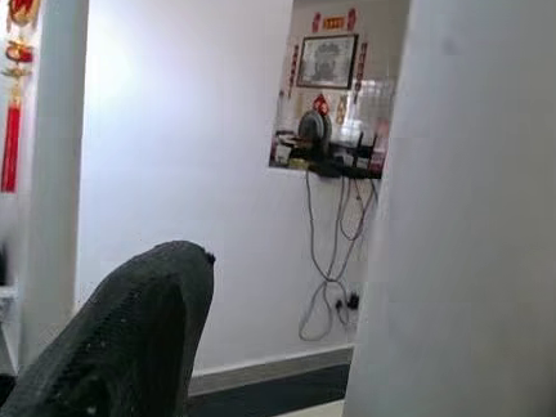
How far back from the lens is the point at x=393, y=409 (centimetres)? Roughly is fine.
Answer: 7 centimetres.
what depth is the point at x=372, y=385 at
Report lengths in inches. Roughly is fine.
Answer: 3 inches.
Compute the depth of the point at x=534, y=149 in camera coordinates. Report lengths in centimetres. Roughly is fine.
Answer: 6 centimetres.
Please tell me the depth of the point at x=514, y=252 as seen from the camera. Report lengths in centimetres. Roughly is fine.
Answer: 6 centimetres.
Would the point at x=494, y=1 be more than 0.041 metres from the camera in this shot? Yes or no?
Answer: Yes.
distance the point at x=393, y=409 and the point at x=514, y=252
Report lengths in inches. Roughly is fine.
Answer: 1 inch.
